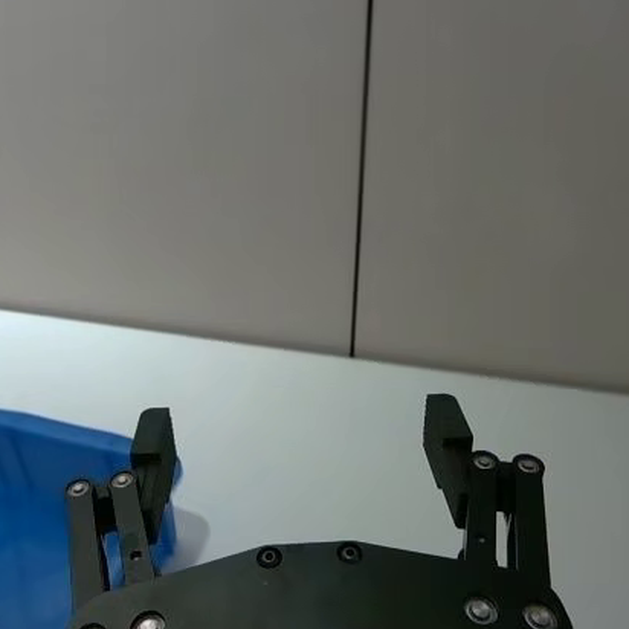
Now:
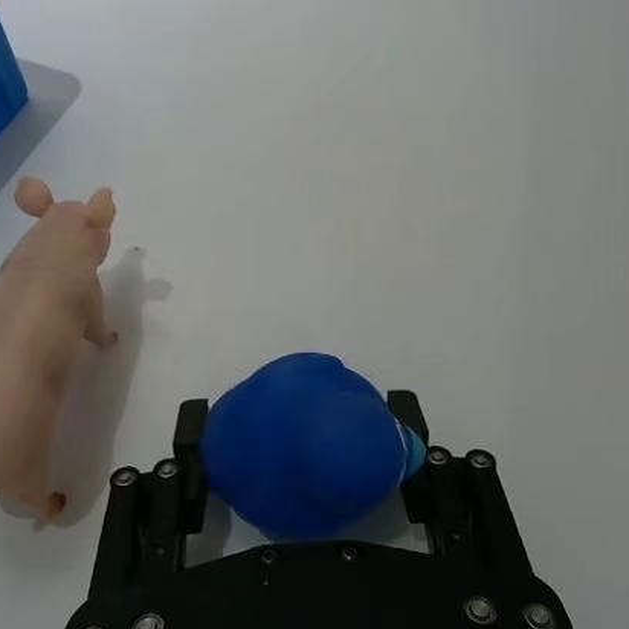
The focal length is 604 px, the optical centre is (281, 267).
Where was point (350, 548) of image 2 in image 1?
on the gripper
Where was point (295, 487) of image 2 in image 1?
out of view
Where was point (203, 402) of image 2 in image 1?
out of view
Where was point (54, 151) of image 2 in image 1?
hidden
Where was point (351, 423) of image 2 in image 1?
out of view
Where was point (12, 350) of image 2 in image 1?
out of view
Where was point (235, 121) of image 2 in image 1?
hidden
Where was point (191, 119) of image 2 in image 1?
hidden
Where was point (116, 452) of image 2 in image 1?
out of view
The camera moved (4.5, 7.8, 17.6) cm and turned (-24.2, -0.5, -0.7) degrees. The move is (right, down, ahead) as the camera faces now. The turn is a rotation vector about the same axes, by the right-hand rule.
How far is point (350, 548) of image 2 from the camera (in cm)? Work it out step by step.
In image 1: it moves with the camera, so can't triangulate
Depth ≈ 11.4 cm
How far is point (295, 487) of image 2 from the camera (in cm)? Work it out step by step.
In image 1: out of view, so can't triangulate
Depth ≈ 13.6 cm
